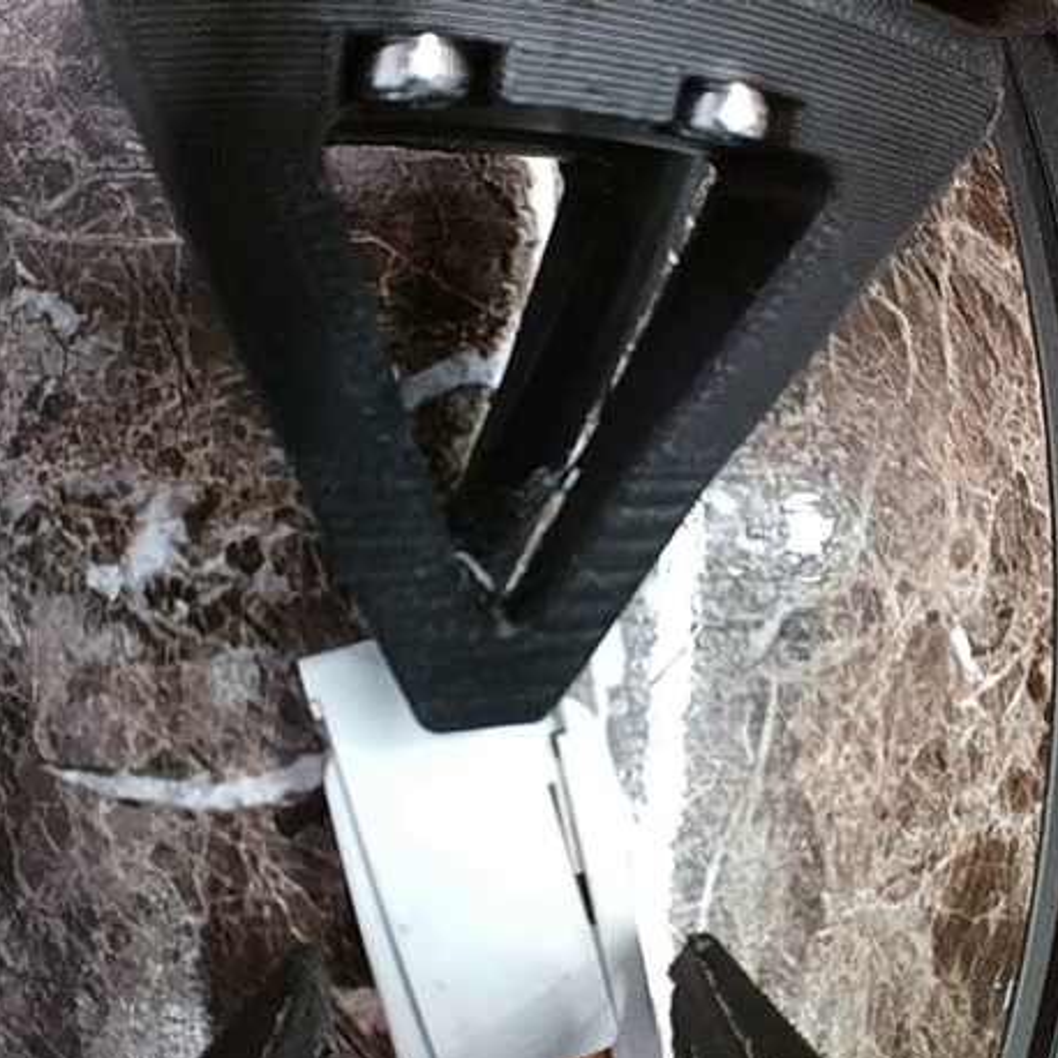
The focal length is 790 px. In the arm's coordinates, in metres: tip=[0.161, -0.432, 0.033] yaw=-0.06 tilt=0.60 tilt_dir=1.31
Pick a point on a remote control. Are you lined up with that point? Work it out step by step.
Remote control: pixel (463, 904)
Spot straight below the gripper: (505, 977)
Error right in the picture ≈ -0.006 m
Error up in the picture ≈ 0.011 m
Picture right, in the arm's axes = (cos(yaw), sin(yaw)) = (cos(-0.06), sin(-0.06)) = (0.998, -0.060)
Picture up, in the arm's axes = (-sin(yaw), cos(yaw)) = (0.060, 0.998)
Move = error right × picture right + error up × picture up = -0.006 × (0.998, -0.060) + 0.011 × (0.060, 0.998) = (-0.005, 0.011) m
Goal = tip + move = (0.161, -0.432) + (-0.005, 0.011) = (0.156, -0.421) m
Length of the move = √((-0.005)² + 0.011²) = 0.012 m
Lined up (within 0.02 m)? 0.012 < 0.02, so yes
